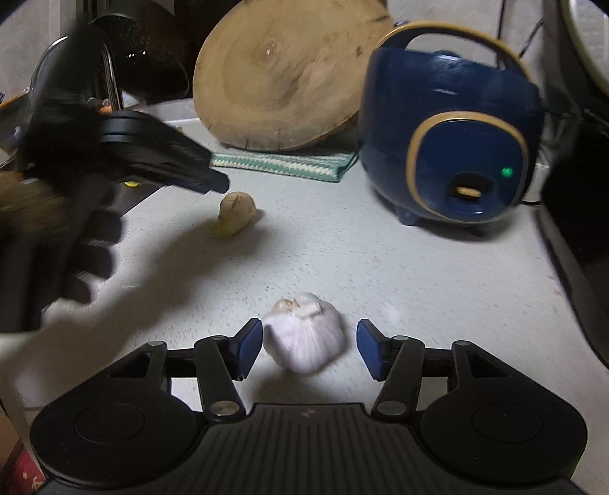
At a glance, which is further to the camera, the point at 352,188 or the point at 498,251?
the point at 352,188

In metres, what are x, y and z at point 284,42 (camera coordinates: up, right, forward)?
(0.343, -0.039, 0.360)

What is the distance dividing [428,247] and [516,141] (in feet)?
0.46

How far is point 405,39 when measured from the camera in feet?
0.73

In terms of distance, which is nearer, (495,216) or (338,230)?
(495,216)

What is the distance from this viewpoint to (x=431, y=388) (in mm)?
143

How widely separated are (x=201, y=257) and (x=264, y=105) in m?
0.29

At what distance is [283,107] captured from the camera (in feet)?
1.32

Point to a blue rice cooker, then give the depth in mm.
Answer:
(449, 141), 198 mm

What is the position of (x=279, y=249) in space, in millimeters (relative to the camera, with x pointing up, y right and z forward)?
(7, -28, 273)

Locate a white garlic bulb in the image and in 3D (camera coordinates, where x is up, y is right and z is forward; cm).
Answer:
(304, 333), at (-4.4, -0.2, 16.0)

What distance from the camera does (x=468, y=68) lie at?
0.533 ft

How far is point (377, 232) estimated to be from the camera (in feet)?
0.96

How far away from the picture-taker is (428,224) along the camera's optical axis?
30.2 centimetres

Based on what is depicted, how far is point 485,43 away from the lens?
0.641 feet

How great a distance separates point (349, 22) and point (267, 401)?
463mm

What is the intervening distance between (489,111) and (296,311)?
0.21 meters

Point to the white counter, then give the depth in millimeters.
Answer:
[419,274], 242 millimeters

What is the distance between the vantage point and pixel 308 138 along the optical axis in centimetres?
40.7
